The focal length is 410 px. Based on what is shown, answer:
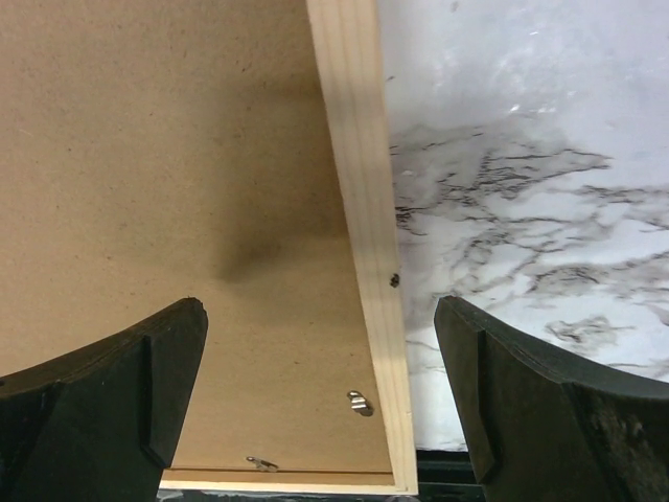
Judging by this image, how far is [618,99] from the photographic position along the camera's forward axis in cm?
11.7

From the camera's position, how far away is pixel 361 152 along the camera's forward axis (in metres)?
0.114

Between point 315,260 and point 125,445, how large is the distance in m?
0.084

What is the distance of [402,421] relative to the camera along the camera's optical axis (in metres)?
0.207

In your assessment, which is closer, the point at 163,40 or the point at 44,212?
the point at 163,40

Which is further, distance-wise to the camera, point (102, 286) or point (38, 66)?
point (102, 286)

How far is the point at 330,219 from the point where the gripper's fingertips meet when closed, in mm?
32

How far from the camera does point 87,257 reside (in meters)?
0.163

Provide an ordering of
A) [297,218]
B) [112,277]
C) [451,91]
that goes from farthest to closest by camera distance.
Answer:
[112,277] > [297,218] > [451,91]

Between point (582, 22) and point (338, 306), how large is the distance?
12.2 cm

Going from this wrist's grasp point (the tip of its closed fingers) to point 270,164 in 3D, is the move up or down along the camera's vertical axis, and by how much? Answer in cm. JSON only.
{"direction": "up", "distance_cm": 4.8}

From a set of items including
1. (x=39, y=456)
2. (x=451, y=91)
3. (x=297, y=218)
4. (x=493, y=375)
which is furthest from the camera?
(x=297, y=218)

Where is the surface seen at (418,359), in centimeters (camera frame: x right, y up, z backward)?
(4.1, -5.3, -20.5)

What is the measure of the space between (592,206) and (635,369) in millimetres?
107

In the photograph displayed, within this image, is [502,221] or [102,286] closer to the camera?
[502,221]

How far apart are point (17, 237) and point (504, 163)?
184 millimetres

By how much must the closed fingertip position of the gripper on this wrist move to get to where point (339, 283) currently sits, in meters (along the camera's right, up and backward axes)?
(0.007, 0.008, -0.012)

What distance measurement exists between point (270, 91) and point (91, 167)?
0.069 metres

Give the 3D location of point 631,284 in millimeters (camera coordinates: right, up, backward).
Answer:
(117, -13, -162)

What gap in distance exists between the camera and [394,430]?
0.697ft

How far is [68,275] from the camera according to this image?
17.0 centimetres

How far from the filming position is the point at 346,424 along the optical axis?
0.759 feet

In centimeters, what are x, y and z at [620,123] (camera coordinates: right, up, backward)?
(8.5, 3.9, -12.1)

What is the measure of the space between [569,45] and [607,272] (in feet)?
0.299

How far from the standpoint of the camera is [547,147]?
128mm

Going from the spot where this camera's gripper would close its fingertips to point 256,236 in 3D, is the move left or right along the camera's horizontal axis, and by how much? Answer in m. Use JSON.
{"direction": "left", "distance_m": 0.023}

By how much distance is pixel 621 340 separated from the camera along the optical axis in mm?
184
